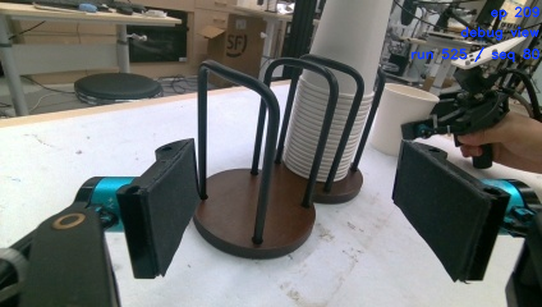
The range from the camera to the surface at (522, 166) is 15 inches.
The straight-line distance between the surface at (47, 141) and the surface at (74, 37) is 81 inches.
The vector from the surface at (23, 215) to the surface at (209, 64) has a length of 7 inches.
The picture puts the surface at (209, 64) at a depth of 6 inches.
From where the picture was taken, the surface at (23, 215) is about 8 inches away.
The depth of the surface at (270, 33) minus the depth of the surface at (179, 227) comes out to 90 inches.
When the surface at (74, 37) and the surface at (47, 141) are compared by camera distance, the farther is the surface at (74, 37).
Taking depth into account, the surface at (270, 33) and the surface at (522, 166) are 89 inches apart.
